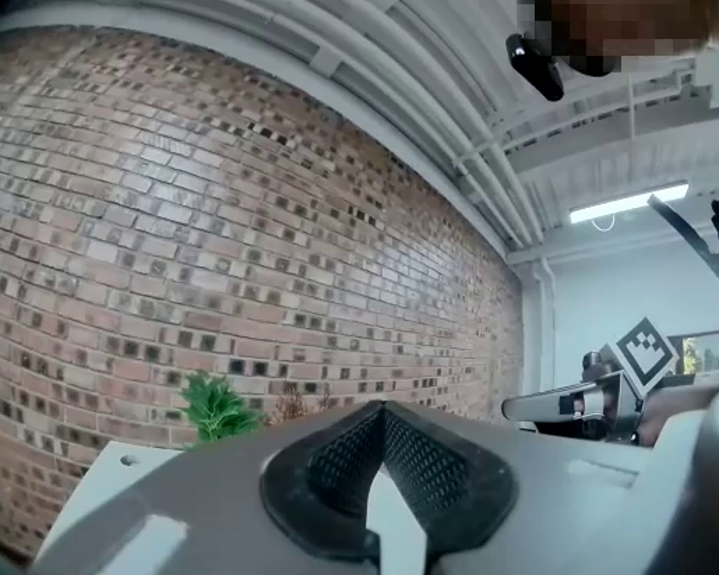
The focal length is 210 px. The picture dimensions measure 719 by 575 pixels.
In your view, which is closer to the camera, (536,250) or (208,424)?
(208,424)

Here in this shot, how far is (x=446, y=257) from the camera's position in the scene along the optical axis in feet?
4.621

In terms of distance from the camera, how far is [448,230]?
1502mm

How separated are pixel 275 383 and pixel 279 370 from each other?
0.148 ft

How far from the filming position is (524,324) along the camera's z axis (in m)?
2.563

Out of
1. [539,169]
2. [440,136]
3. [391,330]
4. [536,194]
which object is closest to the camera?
[391,330]

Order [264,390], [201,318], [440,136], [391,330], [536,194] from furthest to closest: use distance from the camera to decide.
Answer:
[536,194] → [440,136] → [391,330] → [264,390] → [201,318]

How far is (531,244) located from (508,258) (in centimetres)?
34.3

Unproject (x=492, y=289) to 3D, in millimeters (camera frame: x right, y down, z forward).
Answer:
(1329, 5, 1882)

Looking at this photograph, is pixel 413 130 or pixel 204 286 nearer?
pixel 204 286

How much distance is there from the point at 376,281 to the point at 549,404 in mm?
864

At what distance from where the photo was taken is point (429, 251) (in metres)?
1.291

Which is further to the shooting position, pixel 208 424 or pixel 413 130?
pixel 413 130

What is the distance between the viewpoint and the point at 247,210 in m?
0.692

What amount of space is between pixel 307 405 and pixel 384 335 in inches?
18.01

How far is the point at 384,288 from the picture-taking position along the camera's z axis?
3.313 feet

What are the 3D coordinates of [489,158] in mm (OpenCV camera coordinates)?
(973, -1021, 1325)

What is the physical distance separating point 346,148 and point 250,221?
0.671 metres

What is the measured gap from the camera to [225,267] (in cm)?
62.6

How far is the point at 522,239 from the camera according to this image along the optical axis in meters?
2.120

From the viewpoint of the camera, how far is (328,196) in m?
0.904

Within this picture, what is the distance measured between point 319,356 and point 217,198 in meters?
0.667

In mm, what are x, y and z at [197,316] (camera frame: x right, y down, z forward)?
(-489, 78, 553)
